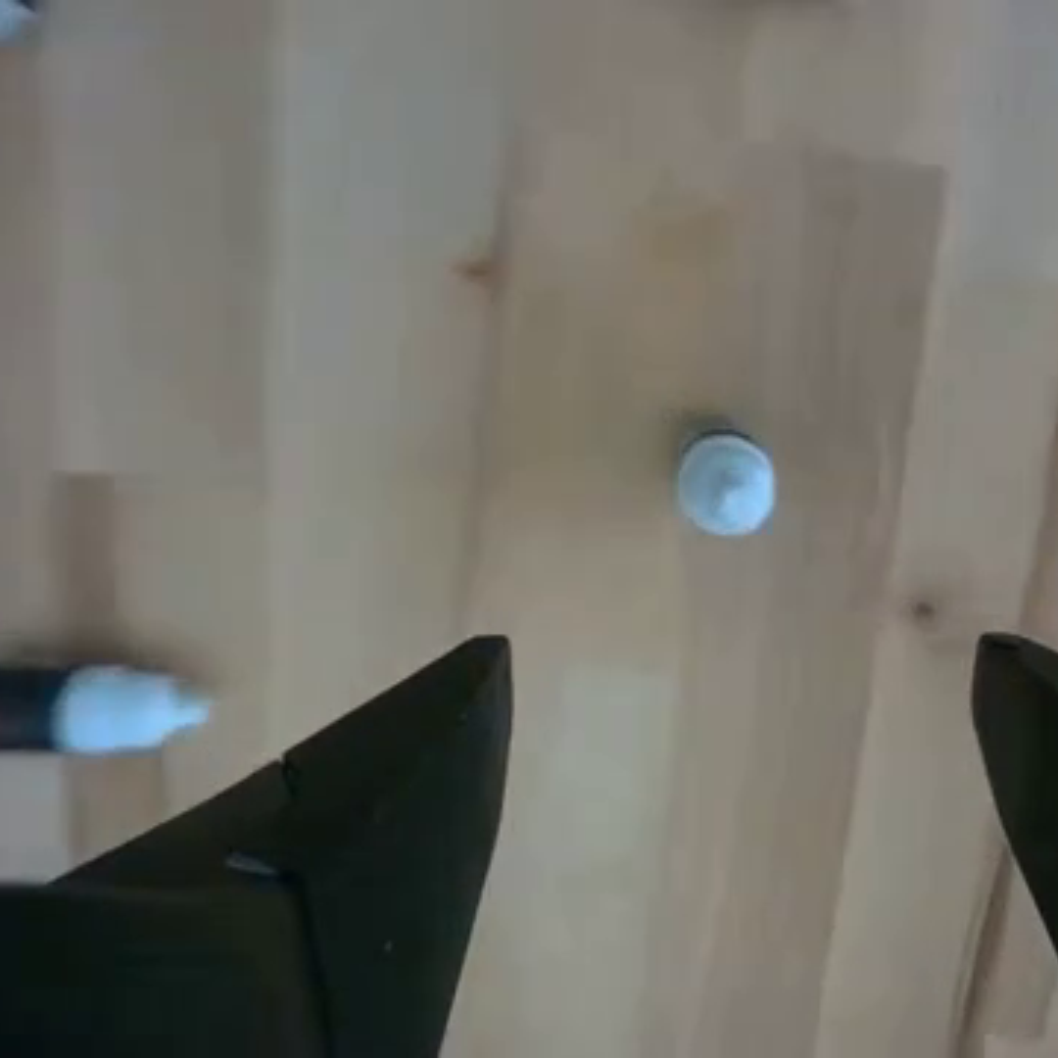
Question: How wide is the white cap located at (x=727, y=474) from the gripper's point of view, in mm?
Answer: 17mm

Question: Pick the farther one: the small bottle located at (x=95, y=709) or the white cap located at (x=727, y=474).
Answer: the small bottle

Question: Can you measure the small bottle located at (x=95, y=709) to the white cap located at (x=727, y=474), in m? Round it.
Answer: 0.14m

